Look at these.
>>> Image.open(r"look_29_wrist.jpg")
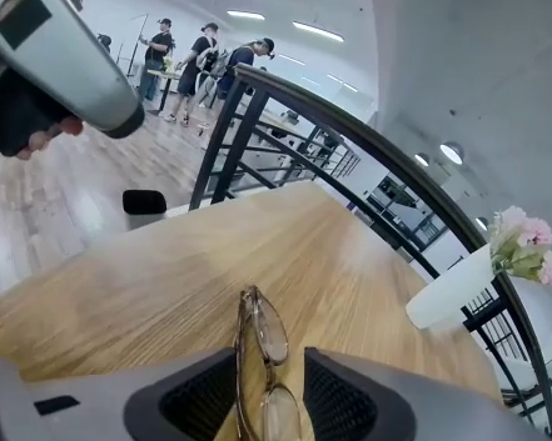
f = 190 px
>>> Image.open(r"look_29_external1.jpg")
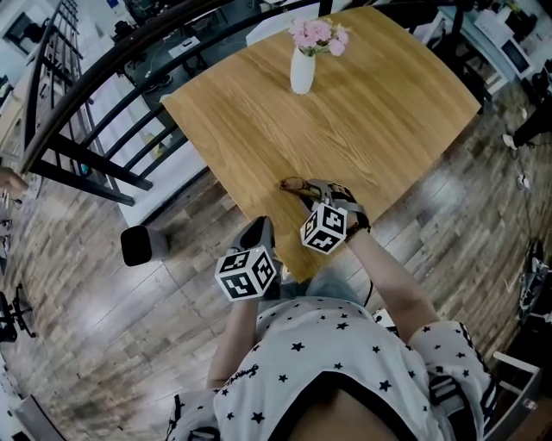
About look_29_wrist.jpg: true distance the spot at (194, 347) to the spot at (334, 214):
0.462 metres
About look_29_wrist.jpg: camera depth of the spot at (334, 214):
0.502 metres
